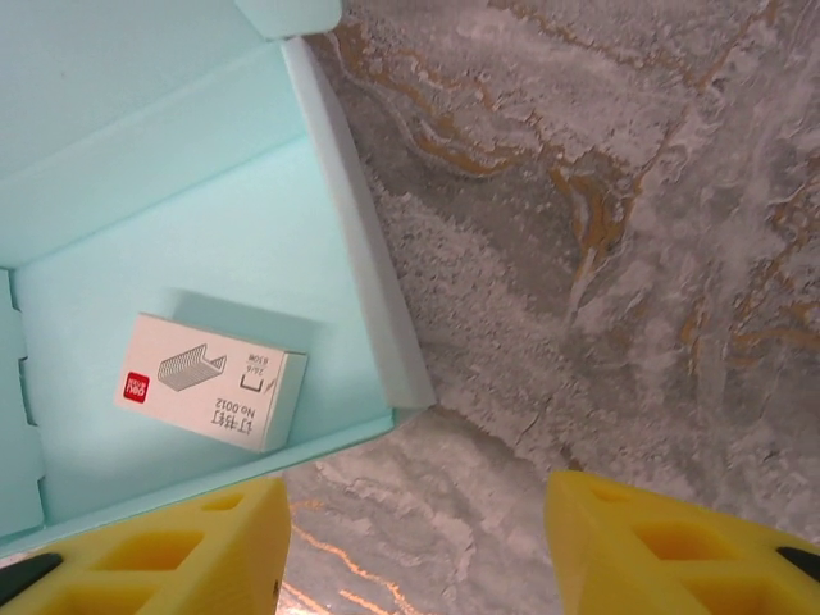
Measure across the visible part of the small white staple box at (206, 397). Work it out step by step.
Physical size ≈ 2.9 cm
Edge pixels: (197, 432), (222, 336)
Size in the image = sqrt((222 - 197)^2 + (432 - 336)^2) = 99 px
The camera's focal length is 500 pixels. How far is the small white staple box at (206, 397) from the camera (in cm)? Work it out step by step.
Depth = focal length * physical size / size in the image = 500 * 2.9 / 99 = 14.6 cm
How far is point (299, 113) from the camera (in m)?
0.157
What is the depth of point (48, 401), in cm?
18.2
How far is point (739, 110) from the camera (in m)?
0.139
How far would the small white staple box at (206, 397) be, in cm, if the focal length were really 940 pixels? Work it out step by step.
Depth = focal length * physical size / size in the image = 940 * 2.9 / 99 = 27.5 cm
